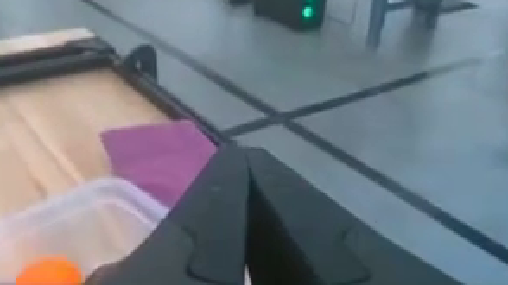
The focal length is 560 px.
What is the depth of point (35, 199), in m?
0.552
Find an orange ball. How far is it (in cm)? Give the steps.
Pixel: (52, 272)
Edges: (21, 272), (80, 272)
Apparent span = 80 - 21 = 59 px
Real span: about 4.3 cm
Depth = focal length * real span / apparent span = 560 * 4.3 / 59 = 40.8 cm
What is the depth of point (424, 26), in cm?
376.2
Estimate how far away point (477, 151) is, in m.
2.343
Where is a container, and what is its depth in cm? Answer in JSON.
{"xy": [90, 223], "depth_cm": 46.0}
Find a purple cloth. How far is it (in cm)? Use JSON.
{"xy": [159, 152], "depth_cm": 60.5}
